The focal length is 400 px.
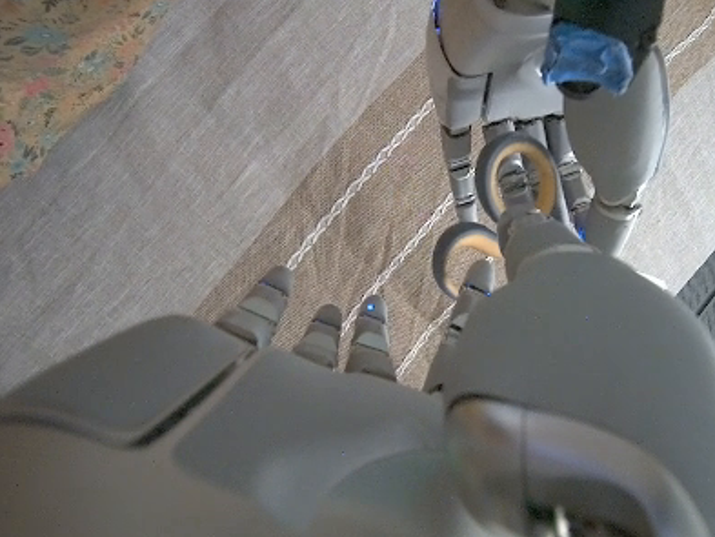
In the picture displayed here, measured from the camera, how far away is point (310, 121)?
0.551 meters

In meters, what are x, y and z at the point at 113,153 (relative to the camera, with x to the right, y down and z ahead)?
(-0.266, -0.120, 0.531)

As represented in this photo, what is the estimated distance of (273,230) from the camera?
0.566 meters

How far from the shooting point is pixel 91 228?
0.536 m

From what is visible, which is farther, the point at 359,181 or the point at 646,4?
the point at 359,181

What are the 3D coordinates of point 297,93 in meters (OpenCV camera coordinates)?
(-0.069, -0.205, 0.545)

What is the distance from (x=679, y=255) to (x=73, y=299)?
0.914m

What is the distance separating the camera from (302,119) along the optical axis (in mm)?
550

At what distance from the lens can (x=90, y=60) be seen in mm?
412

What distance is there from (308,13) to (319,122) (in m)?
0.120

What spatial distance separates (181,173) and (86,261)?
13.7 cm

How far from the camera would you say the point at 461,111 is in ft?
0.685

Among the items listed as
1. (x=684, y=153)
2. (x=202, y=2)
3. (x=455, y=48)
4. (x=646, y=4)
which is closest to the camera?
(x=646, y=4)

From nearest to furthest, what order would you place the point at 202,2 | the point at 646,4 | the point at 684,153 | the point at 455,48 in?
the point at 646,4 → the point at 455,48 → the point at 202,2 → the point at 684,153

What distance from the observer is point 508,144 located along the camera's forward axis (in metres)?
0.185

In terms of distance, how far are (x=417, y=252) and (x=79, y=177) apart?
1.319 ft

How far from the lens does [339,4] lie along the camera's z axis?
53.5 cm

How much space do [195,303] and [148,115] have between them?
20.9cm

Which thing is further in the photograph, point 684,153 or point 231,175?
point 684,153

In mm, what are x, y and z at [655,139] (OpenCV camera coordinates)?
(122, -50, 146)

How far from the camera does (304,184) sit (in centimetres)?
56.2

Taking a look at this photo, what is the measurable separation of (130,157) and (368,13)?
330 mm
